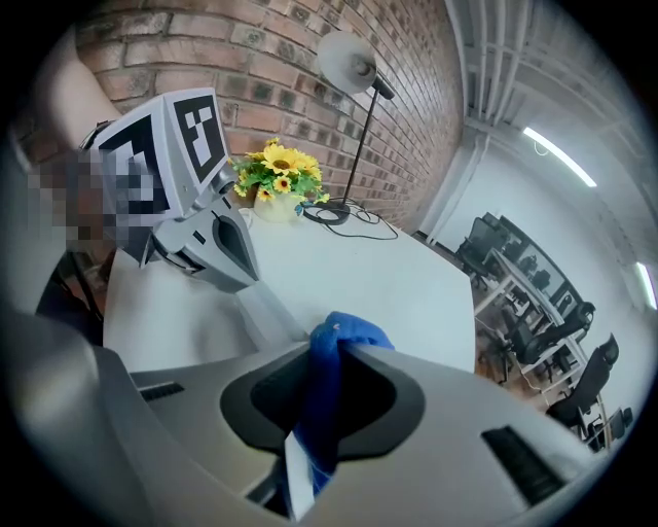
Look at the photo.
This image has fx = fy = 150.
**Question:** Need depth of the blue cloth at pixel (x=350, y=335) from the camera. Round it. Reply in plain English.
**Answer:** That's 0.10 meters.

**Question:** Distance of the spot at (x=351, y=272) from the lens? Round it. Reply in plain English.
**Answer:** I'd say 0.29 meters.

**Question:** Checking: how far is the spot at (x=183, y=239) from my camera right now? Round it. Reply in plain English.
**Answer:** Estimated at 0.10 meters.

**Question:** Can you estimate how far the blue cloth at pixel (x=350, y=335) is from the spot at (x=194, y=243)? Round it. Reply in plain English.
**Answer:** Straight line: 0.15 meters.

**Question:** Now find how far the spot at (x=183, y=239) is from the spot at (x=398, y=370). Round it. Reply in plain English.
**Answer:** Approximately 0.17 meters.

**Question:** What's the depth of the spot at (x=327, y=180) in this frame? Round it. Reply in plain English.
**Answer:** Its depth is about 0.54 meters.

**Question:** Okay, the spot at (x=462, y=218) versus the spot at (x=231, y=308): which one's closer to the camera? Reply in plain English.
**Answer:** Looks like the spot at (x=231, y=308).

